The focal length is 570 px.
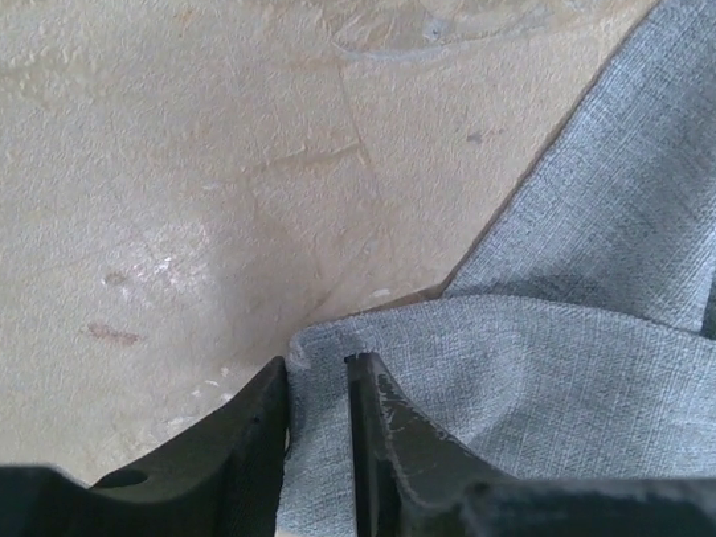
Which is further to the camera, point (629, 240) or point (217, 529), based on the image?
point (629, 240)

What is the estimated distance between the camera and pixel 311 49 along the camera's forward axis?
13.0 cm

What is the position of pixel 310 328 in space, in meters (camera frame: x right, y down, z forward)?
(-0.012, 0.016, 0.149)

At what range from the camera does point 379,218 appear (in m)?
0.144

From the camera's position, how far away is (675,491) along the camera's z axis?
1.32 inches

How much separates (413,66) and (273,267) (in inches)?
2.35

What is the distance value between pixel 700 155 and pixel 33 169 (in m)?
0.151

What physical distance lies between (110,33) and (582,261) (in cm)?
12.4

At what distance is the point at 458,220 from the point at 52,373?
0.113m

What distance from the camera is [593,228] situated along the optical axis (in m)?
0.143

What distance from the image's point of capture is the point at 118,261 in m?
0.140

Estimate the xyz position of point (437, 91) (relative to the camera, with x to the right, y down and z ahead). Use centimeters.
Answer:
(1.9, -4.2, 13.6)

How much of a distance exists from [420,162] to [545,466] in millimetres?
87

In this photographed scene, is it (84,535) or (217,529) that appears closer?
(84,535)

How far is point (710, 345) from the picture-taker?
0.131 m

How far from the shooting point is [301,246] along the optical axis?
0.144 meters

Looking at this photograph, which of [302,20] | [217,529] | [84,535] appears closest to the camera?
[84,535]

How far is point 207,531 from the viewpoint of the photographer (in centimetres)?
6.4

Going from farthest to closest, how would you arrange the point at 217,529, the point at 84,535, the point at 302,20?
the point at 302,20
the point at 217,529
the point at 84,535

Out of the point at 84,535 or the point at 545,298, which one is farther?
the point at 545,298

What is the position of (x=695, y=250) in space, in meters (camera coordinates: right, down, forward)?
(0.075, -0.004, 0.126)

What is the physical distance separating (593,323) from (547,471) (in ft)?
0.145

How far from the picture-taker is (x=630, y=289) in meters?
0.136
